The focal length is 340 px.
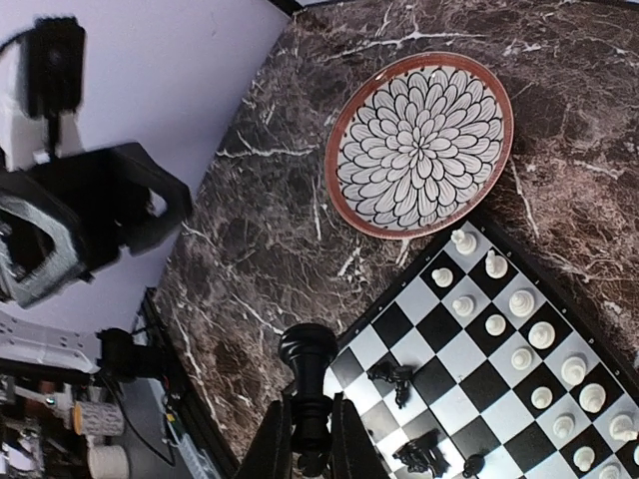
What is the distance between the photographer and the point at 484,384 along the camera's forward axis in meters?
0.224

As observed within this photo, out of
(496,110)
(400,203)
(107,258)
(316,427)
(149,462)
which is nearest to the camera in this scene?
(316,427)

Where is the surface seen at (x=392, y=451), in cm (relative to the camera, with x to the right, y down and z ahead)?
(7.3, 18.6, 25.6)

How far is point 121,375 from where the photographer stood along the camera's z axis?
48.9 centimetres

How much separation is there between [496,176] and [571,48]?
0.595ft

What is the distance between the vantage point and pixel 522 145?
26.1 cm

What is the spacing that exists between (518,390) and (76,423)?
0.892m

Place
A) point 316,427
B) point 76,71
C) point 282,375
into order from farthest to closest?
1. point 282,375
2. point 76,71
3. point 316,427

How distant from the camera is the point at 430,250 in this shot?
0.288 meters

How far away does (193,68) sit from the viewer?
23.76 inches

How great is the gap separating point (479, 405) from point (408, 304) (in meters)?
0.108

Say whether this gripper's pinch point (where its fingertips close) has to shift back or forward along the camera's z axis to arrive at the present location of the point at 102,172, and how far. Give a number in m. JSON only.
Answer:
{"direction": "forward", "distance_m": 0.073}

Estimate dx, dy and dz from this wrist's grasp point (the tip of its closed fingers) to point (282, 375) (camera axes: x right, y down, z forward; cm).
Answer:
(-3.4, 11.1, 29.6)

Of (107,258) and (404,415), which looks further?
(404,415)

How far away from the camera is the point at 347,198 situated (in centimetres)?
35.3

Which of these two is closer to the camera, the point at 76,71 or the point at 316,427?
the point at 316,427

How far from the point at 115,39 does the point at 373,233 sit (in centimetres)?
58.3

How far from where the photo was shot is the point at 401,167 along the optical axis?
1.106 ft

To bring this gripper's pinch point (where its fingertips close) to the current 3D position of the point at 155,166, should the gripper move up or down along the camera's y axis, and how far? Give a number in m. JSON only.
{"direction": "up", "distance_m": 0.088}

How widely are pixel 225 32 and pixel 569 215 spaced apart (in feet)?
2.233

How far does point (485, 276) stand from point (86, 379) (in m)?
0.897

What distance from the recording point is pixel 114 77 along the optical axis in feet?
1.705

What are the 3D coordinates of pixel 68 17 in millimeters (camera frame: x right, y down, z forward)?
(-124, -114, 119)

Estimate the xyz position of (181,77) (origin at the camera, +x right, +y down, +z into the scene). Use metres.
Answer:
(-0.257, -0.324, 0.597)

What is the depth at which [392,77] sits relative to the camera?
1.149 ft

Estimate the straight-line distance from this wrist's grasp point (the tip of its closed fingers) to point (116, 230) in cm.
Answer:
15.6

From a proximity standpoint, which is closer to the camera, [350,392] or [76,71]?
[76,71]
